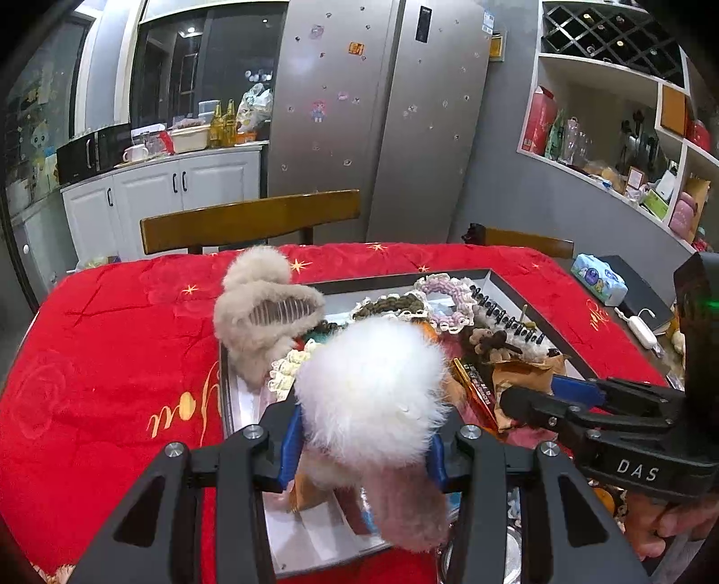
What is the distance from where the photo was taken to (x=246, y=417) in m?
0.168

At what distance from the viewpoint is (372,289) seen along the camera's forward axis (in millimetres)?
269

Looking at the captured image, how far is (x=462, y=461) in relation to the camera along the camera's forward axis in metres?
0.067

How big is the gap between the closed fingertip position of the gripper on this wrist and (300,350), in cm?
8.2

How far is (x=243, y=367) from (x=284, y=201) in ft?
1.557

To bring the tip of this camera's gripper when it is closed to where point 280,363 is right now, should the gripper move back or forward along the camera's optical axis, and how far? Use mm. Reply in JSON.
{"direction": "forward", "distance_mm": 37}

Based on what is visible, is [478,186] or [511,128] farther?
[478,186]

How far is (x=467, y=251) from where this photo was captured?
17.34 inches

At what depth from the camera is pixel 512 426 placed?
137 millimetres

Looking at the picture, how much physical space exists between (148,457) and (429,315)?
24.6 centimetres

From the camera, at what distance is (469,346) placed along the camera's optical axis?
0.233 meters

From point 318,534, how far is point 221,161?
1.491 meters

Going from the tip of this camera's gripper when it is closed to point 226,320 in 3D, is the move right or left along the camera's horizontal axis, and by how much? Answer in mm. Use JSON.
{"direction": "left", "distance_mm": 71}

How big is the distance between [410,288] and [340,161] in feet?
2.896

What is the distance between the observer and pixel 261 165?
3.988 feet

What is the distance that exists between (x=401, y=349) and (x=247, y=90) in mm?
1831

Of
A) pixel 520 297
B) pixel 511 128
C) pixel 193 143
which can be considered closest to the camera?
pixel 520 297

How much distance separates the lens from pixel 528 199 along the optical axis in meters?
0.895

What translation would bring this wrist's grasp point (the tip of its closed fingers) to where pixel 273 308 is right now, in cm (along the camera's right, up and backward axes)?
(-6.0, 3.4, -5.5)

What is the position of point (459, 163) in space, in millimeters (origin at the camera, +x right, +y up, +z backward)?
(458, 669, -1095)

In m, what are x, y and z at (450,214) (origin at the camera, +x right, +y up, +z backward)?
(0.446, 0.462, -1.267)

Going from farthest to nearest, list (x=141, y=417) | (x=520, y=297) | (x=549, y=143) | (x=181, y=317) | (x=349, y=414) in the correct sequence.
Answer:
(x=549, y=143) → (x=520, y=297) → (x=181, y=317) → (x=141, y=417) → (x=349, y=414)

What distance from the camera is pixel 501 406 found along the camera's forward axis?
0.139 metres

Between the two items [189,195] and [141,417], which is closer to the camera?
[141,417]

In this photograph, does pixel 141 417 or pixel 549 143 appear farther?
pixel 549 143

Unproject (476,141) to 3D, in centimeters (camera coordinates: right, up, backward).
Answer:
(55.8, 80.0, -106.2)

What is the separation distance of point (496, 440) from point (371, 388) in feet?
0.141
